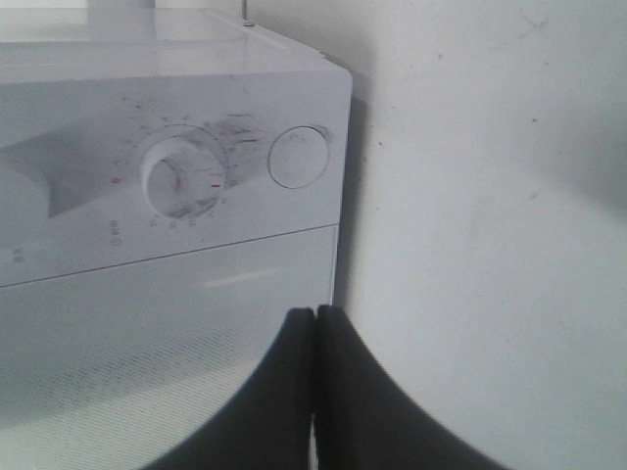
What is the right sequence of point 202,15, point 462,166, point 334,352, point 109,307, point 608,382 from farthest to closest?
point 202,15 → point 109,307 → point 462,166 → point 608,382 → point 334,352

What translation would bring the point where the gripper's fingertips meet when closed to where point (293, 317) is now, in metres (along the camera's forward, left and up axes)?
(-0.012, 0.005, 0.009)

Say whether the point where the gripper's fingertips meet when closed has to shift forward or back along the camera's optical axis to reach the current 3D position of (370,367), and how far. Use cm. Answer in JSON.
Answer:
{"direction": "back", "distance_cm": 3.2}

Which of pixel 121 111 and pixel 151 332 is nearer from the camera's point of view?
pixel 121 111

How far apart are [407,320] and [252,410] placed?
0.689 feet

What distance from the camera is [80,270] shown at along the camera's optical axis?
0.787 ft

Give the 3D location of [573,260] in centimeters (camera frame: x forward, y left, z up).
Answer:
(16.7, -8.8, -1.5)

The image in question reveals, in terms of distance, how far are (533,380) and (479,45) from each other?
0.132m

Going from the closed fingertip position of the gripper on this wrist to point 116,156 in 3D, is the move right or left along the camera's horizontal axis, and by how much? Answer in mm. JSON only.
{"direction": "left", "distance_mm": 89}

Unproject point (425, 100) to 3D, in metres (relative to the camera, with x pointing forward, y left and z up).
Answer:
(0.229, -0.052, 0.054)

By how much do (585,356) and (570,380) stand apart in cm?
1.3

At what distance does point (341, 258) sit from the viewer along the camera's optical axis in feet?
1.109

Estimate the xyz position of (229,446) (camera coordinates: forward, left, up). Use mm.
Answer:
(64, 11, -30)

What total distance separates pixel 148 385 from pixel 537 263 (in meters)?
0.224

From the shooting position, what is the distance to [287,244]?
0.930 ft

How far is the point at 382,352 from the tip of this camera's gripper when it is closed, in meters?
0.196

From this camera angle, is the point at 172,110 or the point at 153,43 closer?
the point at 172,110

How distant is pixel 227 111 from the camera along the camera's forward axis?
23.4 centimetres

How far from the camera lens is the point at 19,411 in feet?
0.851

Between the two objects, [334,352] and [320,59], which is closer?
[334,352]

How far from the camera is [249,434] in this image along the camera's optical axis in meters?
0.067

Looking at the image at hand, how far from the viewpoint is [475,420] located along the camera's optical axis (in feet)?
0.753

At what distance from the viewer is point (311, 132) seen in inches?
10.15

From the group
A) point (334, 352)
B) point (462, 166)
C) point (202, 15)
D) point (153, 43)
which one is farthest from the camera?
point (202, 15)

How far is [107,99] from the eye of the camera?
0.211 metres

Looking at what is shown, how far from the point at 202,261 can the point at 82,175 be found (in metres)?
0.076

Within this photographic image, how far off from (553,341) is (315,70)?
16.0 cm
